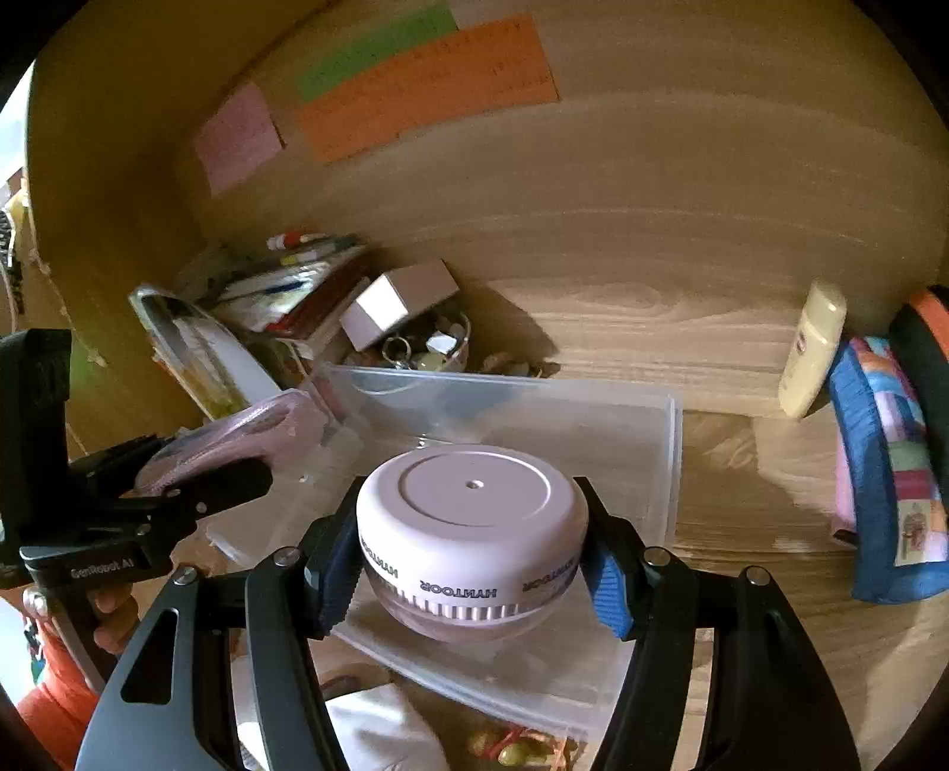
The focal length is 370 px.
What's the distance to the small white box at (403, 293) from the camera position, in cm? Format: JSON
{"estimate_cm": 24.6}
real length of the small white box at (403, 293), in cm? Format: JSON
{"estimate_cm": 9.6}
